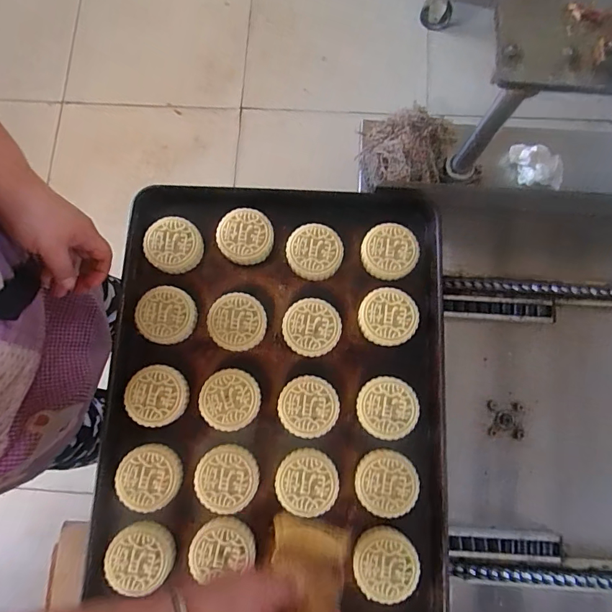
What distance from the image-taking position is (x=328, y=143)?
51.35 inches

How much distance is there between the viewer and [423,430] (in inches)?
19.68

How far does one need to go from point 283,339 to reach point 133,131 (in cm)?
114.8

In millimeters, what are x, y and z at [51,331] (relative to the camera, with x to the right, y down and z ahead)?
(-369, 37, 605)

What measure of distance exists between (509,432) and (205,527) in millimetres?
389

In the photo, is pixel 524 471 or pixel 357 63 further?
pixel 357 63

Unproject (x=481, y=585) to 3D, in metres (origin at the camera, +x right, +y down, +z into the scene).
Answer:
(0.207, 0.329, 0.490)

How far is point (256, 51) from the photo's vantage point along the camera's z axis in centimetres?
142.7

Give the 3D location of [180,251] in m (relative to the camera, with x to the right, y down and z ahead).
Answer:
(-0.158, -0.069, 0.527)

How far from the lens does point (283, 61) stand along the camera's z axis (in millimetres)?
1405

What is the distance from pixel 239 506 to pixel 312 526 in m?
0.09

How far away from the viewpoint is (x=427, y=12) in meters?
1.32

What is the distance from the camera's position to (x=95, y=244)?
1.515 ft

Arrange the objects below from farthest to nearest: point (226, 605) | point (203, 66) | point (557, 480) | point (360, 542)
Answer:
point (203, 66) → point (557, 480) → point (360, 542) → point (226, 605)

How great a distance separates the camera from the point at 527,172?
1.929 feet

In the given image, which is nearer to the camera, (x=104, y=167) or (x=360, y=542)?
(x=360, y=542)

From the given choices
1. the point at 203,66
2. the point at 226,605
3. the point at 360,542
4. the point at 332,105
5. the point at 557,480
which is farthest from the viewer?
the point at 203,66

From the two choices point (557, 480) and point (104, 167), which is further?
point (104, 167)

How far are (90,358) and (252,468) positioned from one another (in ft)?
1.04

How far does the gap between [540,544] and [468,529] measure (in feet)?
0.27

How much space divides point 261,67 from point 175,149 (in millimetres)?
414

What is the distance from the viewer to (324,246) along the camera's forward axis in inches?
20.83

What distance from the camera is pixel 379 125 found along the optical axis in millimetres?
588
